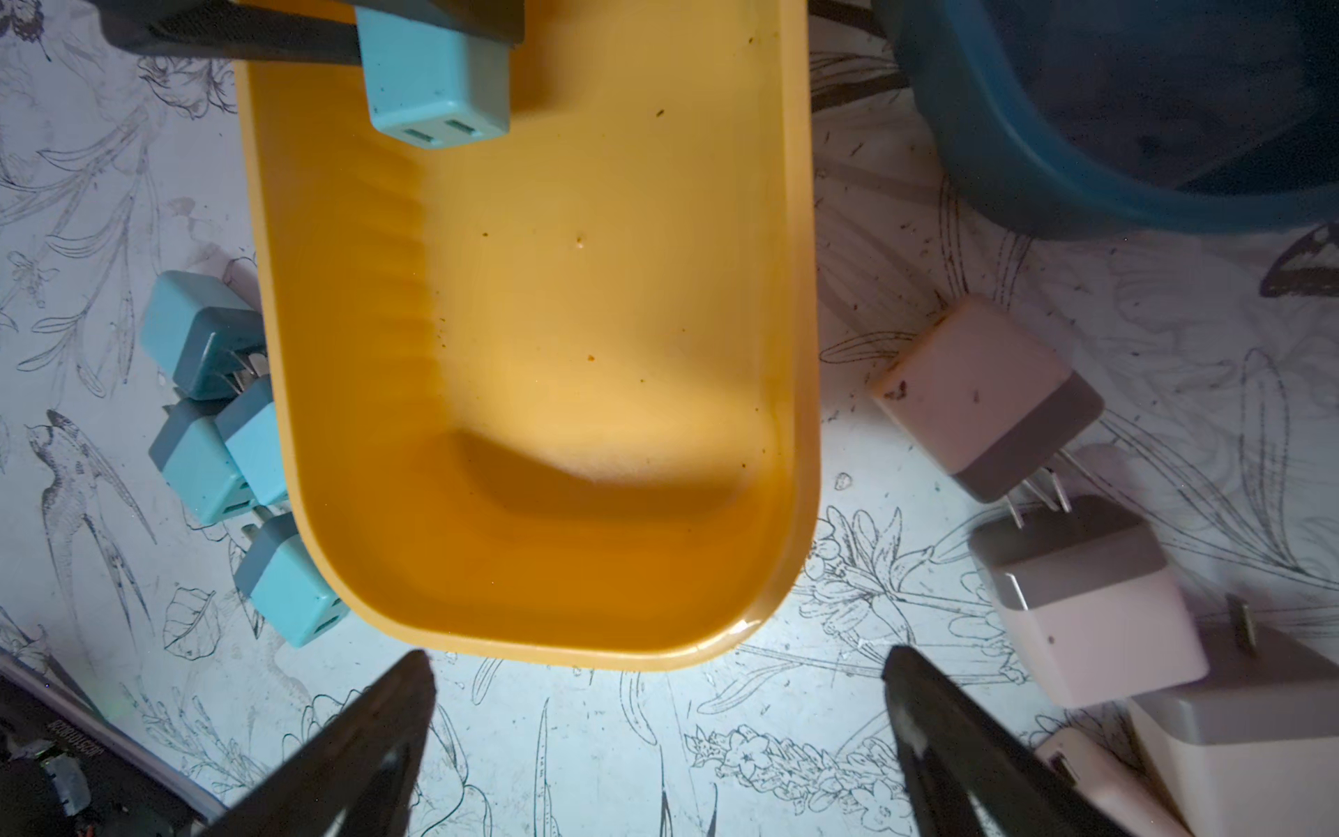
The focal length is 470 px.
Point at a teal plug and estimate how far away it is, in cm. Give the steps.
Location: (434, 74)
Endpoints: (365, 78), (508, 76)
Apparent span = √((508 - 365)² + (78 - 76)²) = 143 px
Physical span ≈ 4.2 cm
Distance = focal length × physical span / apparent span = 470 × 4.2 / 143 = 13.8 cm
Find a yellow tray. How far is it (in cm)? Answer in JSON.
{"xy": [541, 300], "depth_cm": 19.3}
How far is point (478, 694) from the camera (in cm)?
22.4
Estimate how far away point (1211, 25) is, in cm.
13.3
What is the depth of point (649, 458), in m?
0.188
